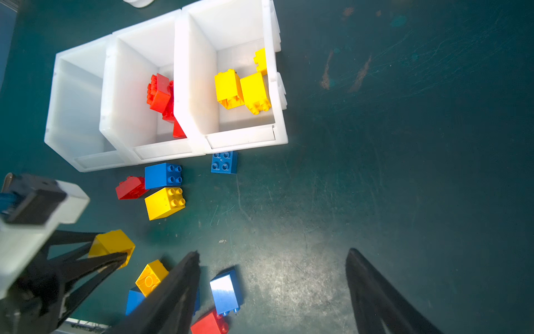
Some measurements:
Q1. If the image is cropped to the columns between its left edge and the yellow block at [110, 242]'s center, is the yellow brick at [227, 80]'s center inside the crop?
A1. No.

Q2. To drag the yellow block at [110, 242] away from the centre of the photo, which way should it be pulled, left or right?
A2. Left.

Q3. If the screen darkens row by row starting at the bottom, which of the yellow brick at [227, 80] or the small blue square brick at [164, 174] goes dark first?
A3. The small blue square brick.

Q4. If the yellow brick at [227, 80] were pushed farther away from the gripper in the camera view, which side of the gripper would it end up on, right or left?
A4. Left.

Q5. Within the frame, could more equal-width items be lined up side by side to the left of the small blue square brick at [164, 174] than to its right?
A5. No.

